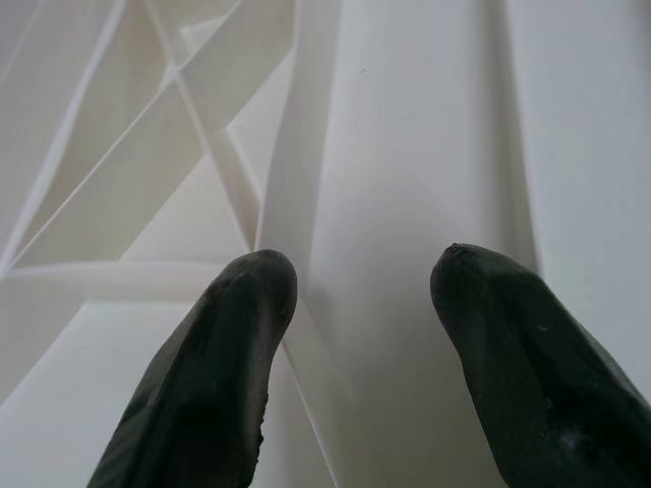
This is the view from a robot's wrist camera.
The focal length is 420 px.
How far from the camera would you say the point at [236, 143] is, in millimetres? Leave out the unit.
172

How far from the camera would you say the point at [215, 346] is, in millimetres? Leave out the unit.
65

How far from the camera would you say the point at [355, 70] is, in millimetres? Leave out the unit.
172

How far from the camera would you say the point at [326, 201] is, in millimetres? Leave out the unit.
153

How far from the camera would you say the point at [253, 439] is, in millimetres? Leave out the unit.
69

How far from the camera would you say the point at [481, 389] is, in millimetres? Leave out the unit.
79

